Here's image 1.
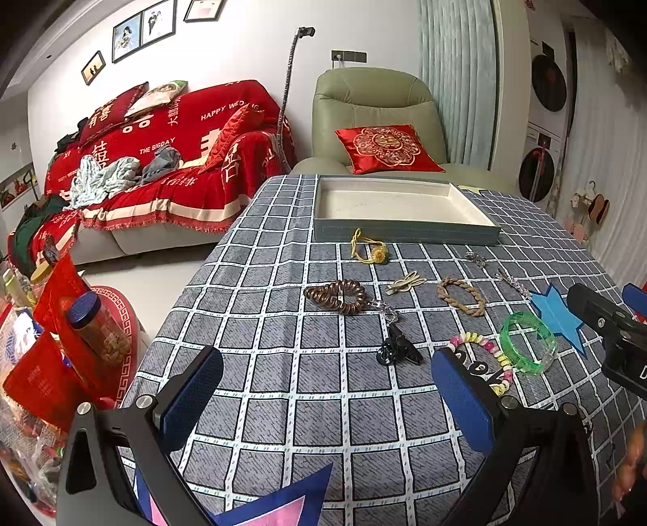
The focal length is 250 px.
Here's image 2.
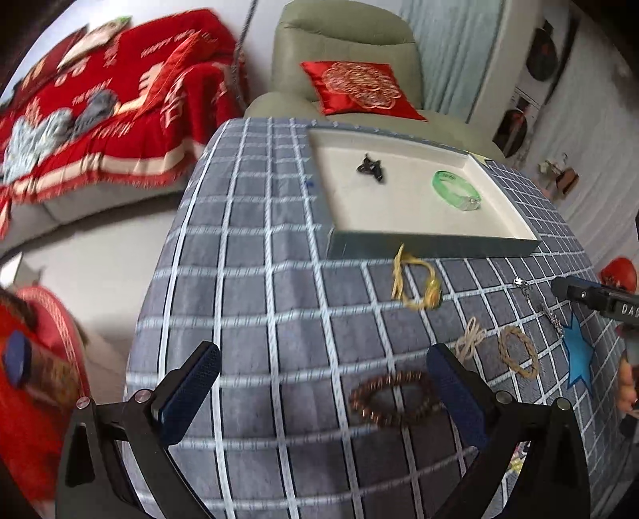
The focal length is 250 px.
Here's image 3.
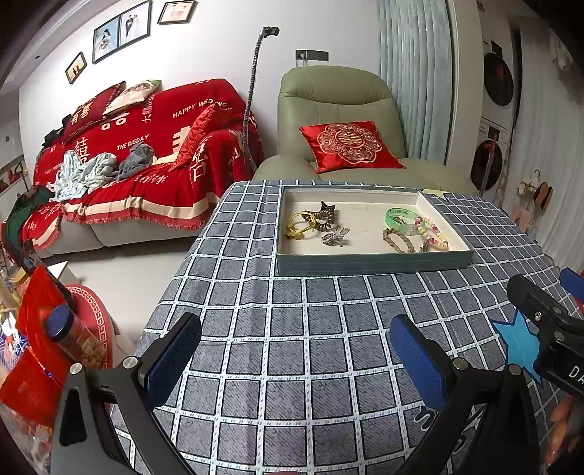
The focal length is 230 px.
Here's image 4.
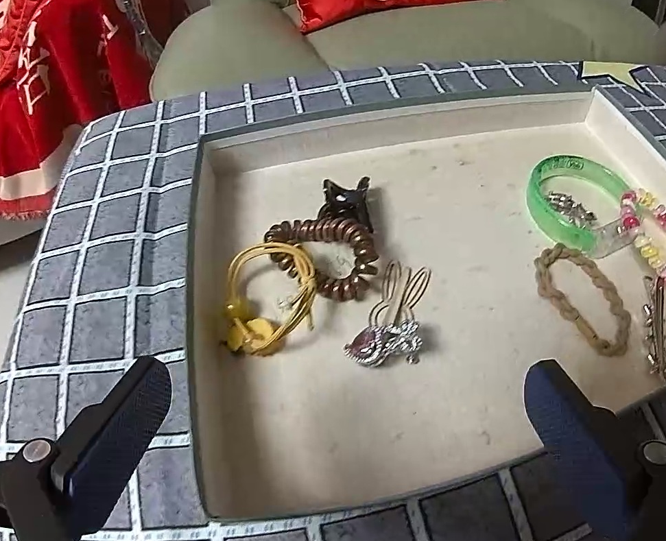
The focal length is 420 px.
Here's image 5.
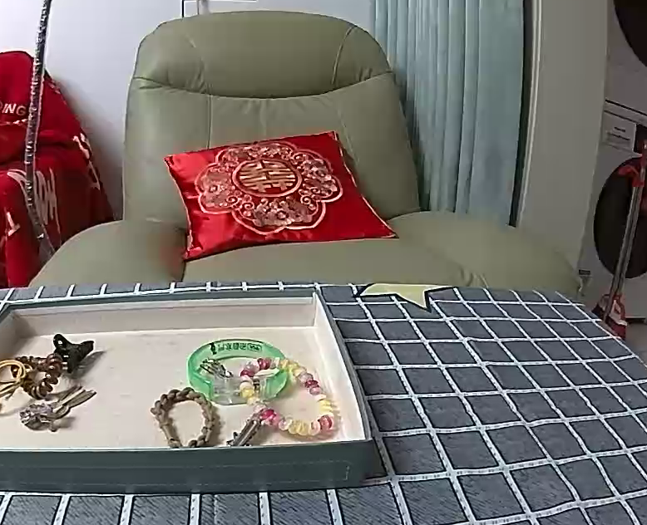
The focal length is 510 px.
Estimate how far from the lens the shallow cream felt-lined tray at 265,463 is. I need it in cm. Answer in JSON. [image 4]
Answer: {"value_cm": 15.6}
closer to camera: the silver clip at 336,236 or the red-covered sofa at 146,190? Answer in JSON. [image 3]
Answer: {"value": "silver clip"}
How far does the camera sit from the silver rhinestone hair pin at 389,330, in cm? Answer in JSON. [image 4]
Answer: {"value_cm": 17.9}
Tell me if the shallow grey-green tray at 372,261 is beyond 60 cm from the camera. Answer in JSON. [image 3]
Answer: {"value": false}
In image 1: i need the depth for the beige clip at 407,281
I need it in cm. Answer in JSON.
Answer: {"value_cm": 26.7}
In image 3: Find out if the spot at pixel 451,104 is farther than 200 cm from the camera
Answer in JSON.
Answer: {"value": false}
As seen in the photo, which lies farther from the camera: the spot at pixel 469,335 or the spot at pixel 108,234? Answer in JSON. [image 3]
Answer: {"value": "spot at pixel 108,234"}
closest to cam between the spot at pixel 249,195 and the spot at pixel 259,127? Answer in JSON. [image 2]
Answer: {"value": "spot at pixel 249,195"}
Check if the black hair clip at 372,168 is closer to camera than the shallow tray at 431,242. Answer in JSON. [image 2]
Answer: {"value": false}
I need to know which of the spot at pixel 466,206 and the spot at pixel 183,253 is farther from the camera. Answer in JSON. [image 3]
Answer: {"value": "spot at pixel 183,253"}
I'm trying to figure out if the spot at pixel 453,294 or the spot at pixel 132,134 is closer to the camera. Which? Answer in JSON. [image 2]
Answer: {"value": "spot at pixel 453,294"}
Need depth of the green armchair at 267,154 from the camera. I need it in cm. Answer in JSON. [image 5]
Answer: {"value_cm": 112.9}
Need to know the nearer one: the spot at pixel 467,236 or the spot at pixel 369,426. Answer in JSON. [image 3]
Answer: {"value": "spot at pixel 369,426"}
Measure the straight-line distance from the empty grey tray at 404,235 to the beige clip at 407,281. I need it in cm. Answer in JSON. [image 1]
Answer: {"value_cm": 8.7}
